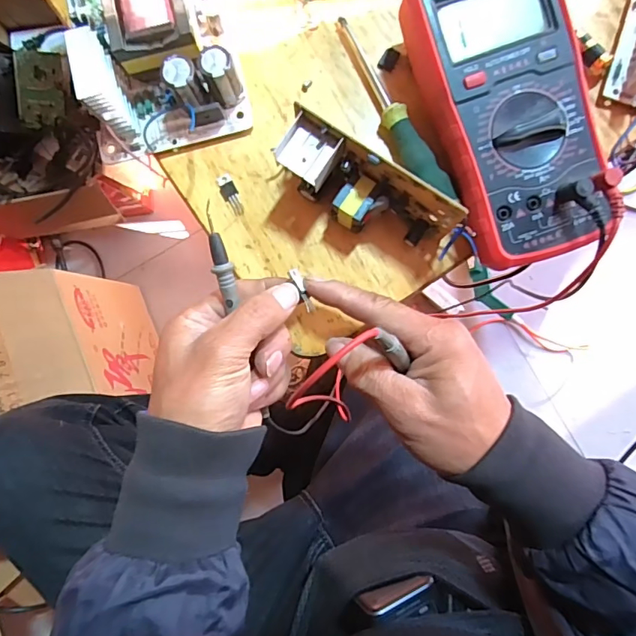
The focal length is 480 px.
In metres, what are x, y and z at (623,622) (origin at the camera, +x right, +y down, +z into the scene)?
(0.167, 0.167, 0.262)

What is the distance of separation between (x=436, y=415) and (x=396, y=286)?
0.100 metres

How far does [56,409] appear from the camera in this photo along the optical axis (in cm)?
47.1

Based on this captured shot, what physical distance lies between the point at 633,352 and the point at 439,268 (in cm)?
70.9

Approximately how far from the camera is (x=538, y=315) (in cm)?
85.8

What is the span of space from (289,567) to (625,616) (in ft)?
0.982

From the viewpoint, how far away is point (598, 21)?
13.01 inches

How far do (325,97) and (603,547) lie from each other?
327mm

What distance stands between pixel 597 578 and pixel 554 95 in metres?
0.278

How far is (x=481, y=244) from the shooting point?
0.302 meters

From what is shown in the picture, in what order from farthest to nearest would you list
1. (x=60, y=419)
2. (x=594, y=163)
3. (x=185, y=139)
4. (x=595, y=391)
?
(x=595, y=391), (x=60, y=419), (x=185, y=139), (x=594, y=163)

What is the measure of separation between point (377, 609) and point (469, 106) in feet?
1.099

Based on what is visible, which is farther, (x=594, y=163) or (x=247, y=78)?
(x=247, y=78)

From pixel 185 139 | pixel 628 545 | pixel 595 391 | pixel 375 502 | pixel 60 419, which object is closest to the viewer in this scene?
pixel 628 545

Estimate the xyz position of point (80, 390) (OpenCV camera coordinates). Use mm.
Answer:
(-292, 89, 589)

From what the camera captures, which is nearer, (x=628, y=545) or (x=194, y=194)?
(x=628, y=545)

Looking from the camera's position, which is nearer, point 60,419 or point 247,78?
point 247,78

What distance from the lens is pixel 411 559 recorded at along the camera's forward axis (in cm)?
37.1

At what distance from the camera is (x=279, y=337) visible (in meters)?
0.296

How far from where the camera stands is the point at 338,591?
0.371 meters

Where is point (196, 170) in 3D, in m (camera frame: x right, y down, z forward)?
(-0.087, -0.105, 0.343)

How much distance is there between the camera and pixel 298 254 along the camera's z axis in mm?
336

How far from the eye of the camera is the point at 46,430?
44.4cm
